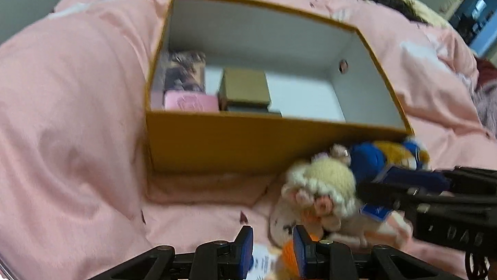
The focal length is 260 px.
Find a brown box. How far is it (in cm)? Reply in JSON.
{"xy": [244, 88], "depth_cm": 31.4}
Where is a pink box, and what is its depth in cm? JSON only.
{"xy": [190, 101], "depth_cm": 30.3}
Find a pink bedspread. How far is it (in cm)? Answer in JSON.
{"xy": [69, 113], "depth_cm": 13.5}
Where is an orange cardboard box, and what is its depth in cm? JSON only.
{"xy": [219, 144], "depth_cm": 22.8}
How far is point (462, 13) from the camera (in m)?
2.479
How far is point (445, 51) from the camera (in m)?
0.599
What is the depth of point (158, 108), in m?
0.246
